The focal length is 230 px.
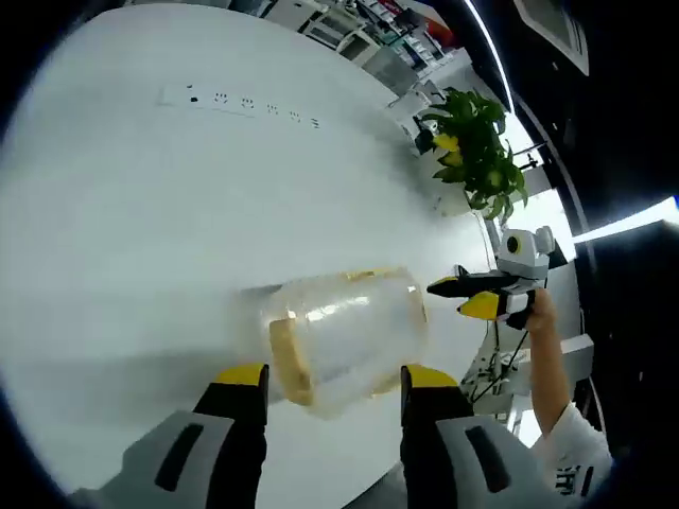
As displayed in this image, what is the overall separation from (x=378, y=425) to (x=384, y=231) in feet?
1.008

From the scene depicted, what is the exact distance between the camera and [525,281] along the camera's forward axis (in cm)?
21.6

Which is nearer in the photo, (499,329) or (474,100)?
(474,100)

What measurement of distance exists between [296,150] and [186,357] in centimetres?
28.3

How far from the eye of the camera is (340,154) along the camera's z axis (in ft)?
1.146

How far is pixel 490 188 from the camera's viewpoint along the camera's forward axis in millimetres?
407

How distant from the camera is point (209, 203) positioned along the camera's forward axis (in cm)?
18.7

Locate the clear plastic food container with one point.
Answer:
[345,339]

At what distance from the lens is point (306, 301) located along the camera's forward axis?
15.0 centimetres

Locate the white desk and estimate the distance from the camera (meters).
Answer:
[149, 202], 0.144 meters

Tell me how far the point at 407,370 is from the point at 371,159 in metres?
0.420

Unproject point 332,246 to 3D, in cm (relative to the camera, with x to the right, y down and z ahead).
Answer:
(-0.4, -2.0, 28.2)

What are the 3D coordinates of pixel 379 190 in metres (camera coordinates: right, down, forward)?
(0.082, -0.135, 0.401)

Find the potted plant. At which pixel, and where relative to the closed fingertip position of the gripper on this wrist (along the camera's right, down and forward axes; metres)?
(477, 148), offset (0.325, -0.308, 0.262)

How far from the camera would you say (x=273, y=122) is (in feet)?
0.877

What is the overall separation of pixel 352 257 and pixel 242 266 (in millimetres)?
152

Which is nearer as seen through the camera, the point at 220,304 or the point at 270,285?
the point at 220,304

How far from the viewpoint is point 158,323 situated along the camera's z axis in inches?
5.20

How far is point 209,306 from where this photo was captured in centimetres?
16.7

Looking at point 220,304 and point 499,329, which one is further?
point 499,329
